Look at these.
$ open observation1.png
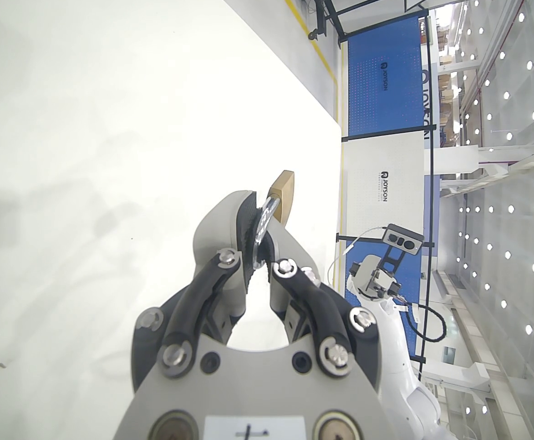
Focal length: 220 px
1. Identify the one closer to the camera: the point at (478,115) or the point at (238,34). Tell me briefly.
The point at (238,34).
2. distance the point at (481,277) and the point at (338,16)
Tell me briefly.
Roughly 5.20 meters in a straight line.
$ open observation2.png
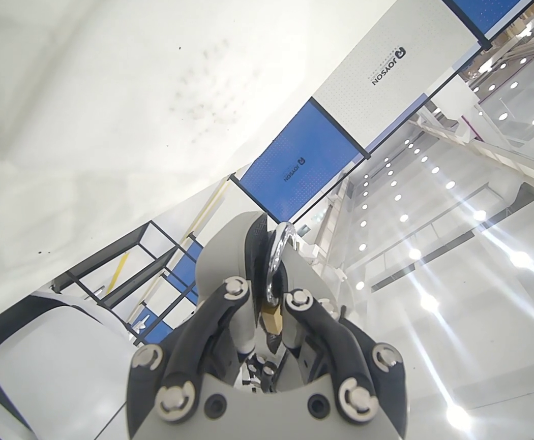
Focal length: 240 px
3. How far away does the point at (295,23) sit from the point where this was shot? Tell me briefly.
Close to 0.22 meters.
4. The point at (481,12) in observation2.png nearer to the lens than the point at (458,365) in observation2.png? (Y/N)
Y
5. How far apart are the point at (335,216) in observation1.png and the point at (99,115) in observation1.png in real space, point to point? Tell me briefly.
0.68 meters
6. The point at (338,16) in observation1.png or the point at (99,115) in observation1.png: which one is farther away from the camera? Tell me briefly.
The point at (338,16) in observation1.png.
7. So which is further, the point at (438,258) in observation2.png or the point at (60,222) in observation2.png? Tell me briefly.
The point at (438,258) in observation2.png.
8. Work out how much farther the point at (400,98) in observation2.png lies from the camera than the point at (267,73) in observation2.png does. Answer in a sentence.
Depth difference is 2.20 meters.
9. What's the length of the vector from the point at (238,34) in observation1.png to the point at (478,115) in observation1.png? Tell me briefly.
About 5.53 meters.
